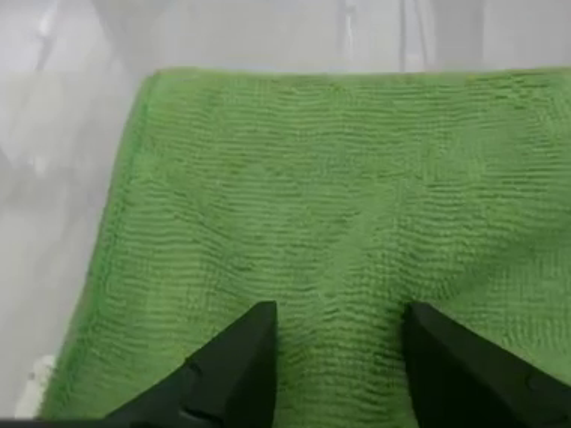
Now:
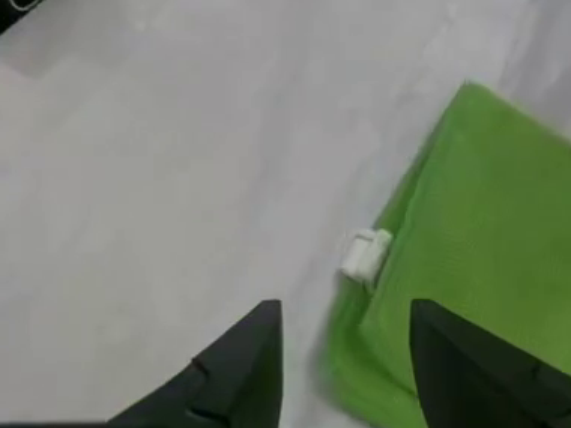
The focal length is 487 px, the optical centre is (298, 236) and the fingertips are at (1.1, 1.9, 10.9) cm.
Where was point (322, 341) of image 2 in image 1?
out of view
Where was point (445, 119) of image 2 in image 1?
[125, 140]
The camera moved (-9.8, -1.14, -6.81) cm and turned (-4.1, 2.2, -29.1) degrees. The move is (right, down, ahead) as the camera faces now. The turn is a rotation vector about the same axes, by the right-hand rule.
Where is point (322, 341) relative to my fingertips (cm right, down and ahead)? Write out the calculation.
In image 1: out of view, so can't triangulate
Depth ≈ 17.0 cm
Right of the camera = (x − centre x) × depth ÷ focal length = (322 − 298) × 17.0 ÷ 487 = 0.8 cm
Down from the camera = (y − centre y) × depth ÷ focal length = (341 − 236) × 17.0 ÷ 487 = 3.7 cm
Offset = (right, down, depth) − fingertips = (0.8, 3.7, 17.0) − (1.1, 1.9, 10.9) = (-0.3, 1.8, 6.1) cm
Between the fingers? no
